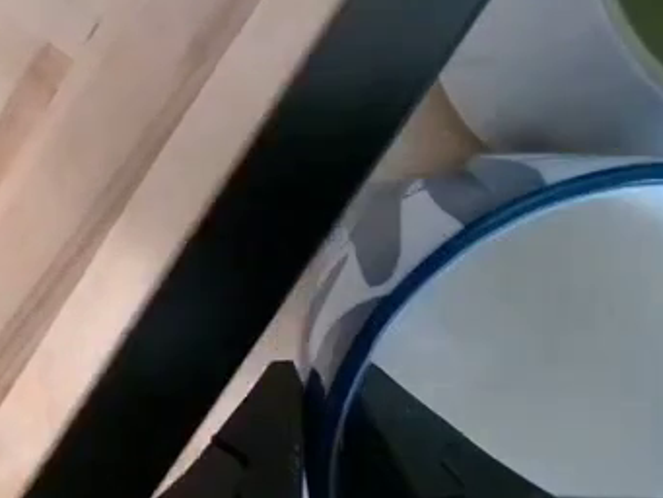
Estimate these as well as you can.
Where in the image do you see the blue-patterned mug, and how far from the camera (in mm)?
(597, 358), 116 mm
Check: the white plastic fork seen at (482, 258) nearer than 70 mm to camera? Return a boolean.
I can't spot any white plastic fork.
